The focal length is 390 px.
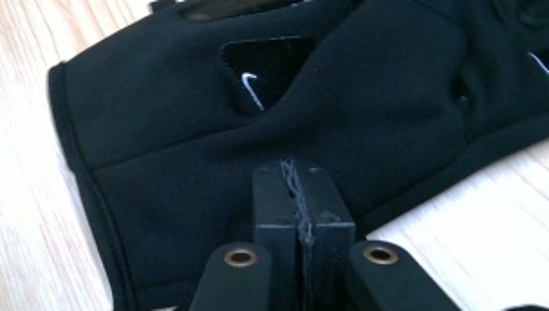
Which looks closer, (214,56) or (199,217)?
(199,217)

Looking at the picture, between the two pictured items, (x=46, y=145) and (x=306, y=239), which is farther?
(x=46, y=145)

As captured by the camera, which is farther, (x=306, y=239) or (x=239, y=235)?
(x=239, y=235)

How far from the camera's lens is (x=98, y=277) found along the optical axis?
106mm

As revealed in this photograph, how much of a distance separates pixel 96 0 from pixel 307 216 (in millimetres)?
130

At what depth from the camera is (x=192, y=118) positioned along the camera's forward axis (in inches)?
4.30

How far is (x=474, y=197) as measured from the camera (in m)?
0.120

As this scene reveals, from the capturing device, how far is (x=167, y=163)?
103 millimetres

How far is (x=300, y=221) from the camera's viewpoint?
0.252 feet

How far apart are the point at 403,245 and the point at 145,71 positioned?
0.302 ft

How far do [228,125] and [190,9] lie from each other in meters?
0.057

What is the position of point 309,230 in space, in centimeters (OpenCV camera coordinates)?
(0.6, 1.4, 7.4)

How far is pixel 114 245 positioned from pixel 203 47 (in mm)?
65

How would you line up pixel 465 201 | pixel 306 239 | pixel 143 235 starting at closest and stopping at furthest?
pixel 306 239, pixel 143 235, pixel 465 201

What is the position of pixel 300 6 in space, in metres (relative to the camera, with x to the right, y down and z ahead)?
(0.008, -0.049, 0.132)

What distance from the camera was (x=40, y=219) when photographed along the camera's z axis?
0.387 feet

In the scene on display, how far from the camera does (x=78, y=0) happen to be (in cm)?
15.2

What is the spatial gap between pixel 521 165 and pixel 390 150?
49 mm

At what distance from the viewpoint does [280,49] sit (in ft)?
0.410

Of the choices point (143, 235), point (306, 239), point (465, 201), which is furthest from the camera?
point (465, 201)

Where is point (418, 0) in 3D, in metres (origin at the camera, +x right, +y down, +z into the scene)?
(0.047, -0.051, 0.133)

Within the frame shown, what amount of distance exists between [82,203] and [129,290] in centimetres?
3.3

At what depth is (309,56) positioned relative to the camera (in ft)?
0.400
